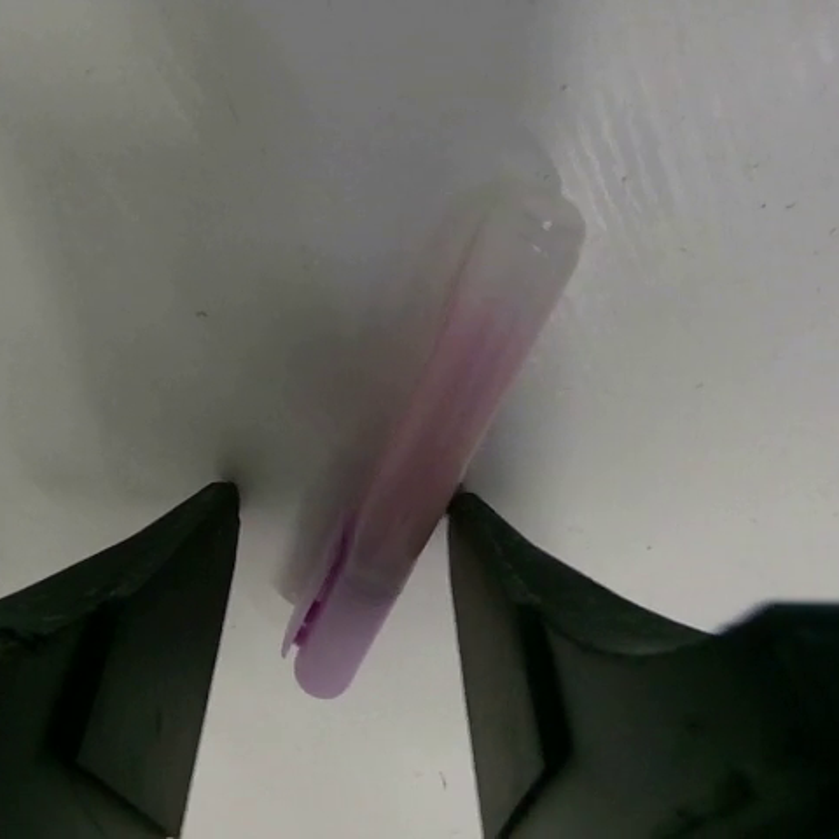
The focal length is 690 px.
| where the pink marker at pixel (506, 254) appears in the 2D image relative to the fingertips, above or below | above |
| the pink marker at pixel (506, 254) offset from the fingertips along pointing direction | 17 mm |
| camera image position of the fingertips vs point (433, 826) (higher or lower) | higher |
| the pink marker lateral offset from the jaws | 30 mm right |
